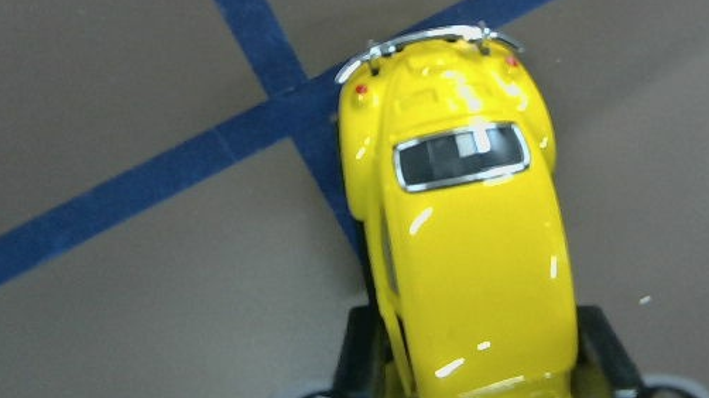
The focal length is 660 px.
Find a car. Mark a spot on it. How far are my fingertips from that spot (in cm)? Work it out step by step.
Where the fingertips would meet: pixel (474, 343), depth ≈ 16.0 cm
Car: pixel (447, 141), depth ≈ 12.4 cm
Forward = object depth - fingertip depth = 12.4 - 16.0 = -3.6 cm
Right of the fingertips ≈ -0.8 cm
Down from the fingertips ≈ -5.1 cm
Total distance = √(forward² + right² + down²) = √((-3.6)² + (-0.8)² + (-5.1)²) = 6.3 cm
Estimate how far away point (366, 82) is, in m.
0.136
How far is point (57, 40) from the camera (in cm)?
13.7
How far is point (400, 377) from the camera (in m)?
0.131
